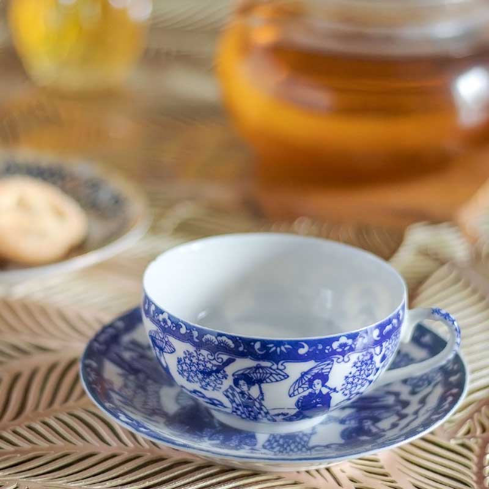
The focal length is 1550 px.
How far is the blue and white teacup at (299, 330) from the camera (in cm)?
71.2
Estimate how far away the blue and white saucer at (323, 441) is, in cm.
70.0
